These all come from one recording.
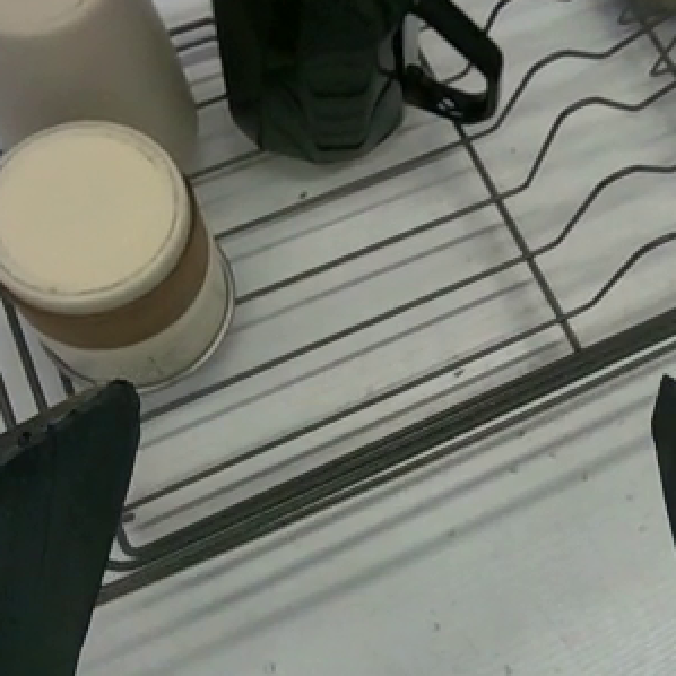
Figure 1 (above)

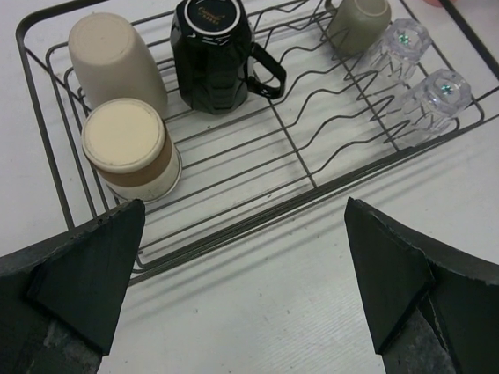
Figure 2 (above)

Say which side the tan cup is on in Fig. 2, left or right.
left
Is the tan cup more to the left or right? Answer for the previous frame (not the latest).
left
